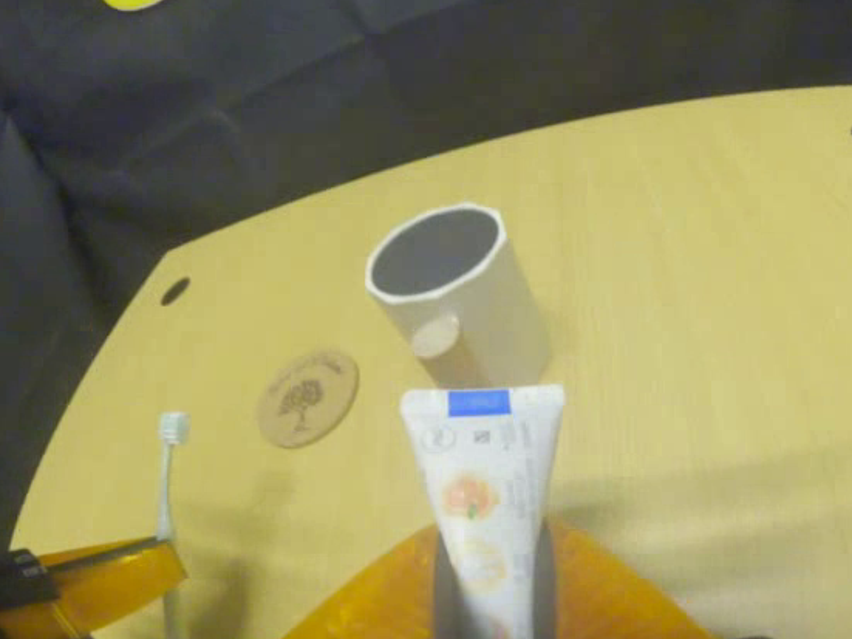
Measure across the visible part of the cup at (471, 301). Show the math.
Actual span ≈ 6.7 cm
Endpoints: (399, 331), (525, 280)
Span in pixels = √((525 - 399)² + (331 - 280)²) = 136 px
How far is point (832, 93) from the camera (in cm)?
39.4
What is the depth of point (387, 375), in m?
0.327
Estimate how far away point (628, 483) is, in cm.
22.1
